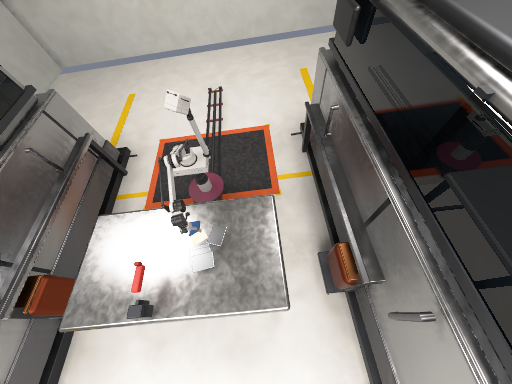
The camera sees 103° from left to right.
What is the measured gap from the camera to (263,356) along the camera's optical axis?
194.1 centimetres

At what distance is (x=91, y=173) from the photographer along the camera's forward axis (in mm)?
2775

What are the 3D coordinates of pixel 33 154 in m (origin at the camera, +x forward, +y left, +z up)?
(2.097, 2.293, 0.386)

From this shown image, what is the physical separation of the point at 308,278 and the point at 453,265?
58.05 inches

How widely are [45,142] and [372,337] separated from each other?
3770 mm

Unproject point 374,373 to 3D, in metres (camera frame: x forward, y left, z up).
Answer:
(1.713, -0.997, -1.528)

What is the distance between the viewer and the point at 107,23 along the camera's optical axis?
4.78m

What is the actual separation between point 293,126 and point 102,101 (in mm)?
4219

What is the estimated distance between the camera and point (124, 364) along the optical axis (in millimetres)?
2022

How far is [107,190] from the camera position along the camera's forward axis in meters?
3.02

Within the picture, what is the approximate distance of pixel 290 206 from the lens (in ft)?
8.89

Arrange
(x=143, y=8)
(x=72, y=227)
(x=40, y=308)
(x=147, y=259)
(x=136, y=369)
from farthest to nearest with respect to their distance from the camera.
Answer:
(x=143, y=8) → (x=72, y=227) → (x=136, y=369) → (x=40, y=308) → (x=147, y=259)

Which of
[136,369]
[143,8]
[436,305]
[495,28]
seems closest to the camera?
[495,28]

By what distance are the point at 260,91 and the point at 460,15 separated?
11.486 ft

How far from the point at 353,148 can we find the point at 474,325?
1261mm

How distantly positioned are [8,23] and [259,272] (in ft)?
23.91

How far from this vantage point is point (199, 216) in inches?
71.58

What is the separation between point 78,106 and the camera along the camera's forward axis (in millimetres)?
4463

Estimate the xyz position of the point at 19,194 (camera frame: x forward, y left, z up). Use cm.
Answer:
(193.7, 225.0, -2.4)

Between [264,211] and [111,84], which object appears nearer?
[264,211]

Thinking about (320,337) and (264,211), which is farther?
(320,337)

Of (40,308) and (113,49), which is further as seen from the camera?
(113,49)

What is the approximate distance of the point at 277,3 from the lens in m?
4.72
